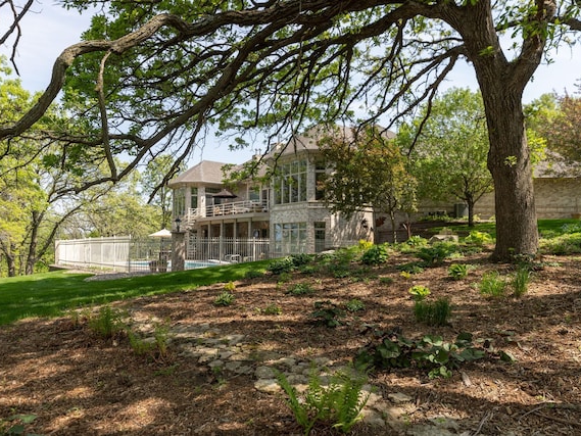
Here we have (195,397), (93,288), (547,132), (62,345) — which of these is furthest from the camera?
(547,132)

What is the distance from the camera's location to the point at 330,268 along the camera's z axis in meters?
8.82

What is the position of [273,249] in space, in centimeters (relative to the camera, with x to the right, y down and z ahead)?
(-104, 192, 2316)

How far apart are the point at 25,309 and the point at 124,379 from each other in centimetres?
536

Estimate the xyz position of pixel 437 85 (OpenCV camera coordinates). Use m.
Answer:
(3.76, -3.39, 9.67)

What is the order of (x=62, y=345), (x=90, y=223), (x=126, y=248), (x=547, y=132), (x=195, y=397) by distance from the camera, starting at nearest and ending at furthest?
(x=195, y=397) < (x=62, y=345) < (x=126, y=248) < (x=547, y=132) < (x=90, y=223)

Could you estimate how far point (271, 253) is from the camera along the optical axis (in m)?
21.7

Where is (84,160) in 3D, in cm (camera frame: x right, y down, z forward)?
(-366, -102, 691)

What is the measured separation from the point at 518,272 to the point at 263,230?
82.9ft

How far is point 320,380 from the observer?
11.2 ft

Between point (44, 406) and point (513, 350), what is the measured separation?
14.5 ft

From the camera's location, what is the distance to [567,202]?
25715 millimetres

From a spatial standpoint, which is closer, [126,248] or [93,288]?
[93,288]

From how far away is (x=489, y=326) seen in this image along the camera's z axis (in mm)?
4377

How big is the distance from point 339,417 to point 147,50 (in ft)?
23.5

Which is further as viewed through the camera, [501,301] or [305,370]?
[501,301]

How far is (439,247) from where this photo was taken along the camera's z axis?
28.9ft

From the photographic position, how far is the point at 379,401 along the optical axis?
3041 millimetres

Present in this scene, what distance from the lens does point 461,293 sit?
224 inches

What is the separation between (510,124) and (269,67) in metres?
4.77

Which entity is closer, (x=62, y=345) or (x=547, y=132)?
(x=62, y=345)

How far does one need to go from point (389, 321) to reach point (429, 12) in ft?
19.4

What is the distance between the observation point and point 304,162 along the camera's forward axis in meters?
24.0
